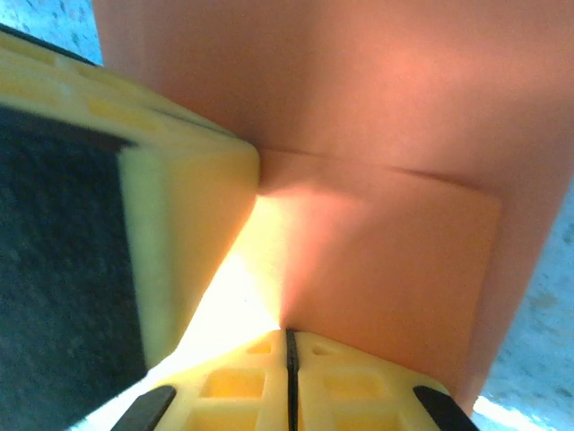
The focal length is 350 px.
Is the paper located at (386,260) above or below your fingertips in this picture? above
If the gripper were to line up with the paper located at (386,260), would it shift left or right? right
